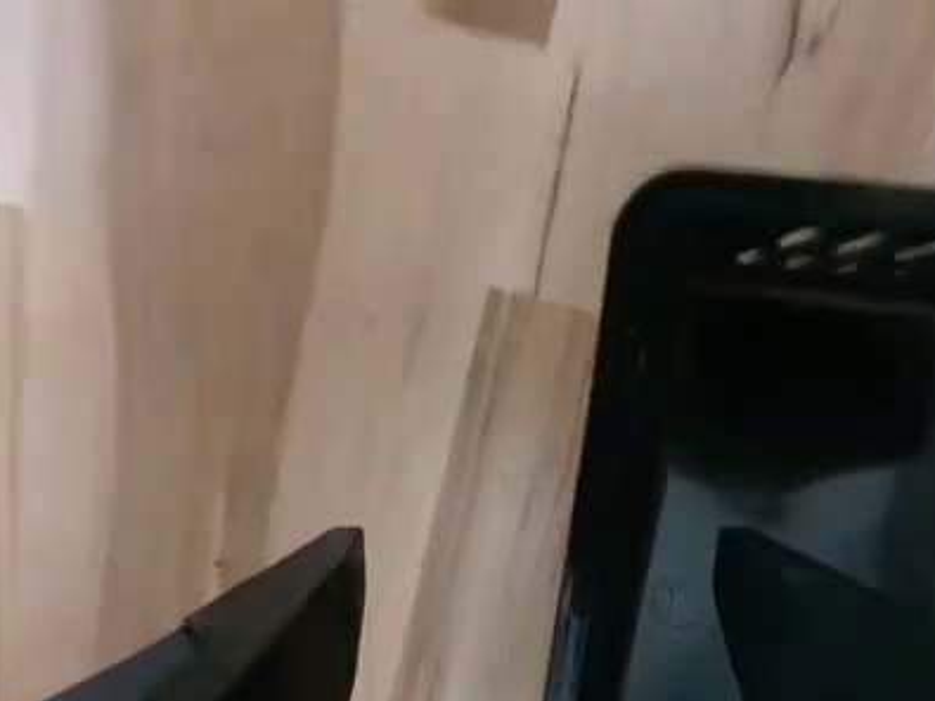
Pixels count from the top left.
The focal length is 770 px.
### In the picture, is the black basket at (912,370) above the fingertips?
Yes.

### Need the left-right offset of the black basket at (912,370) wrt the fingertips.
Right 6.3 cm.

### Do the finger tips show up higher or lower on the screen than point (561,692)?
Higher.

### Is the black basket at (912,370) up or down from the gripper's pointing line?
Up.

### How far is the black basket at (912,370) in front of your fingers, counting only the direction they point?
3.0 cm.

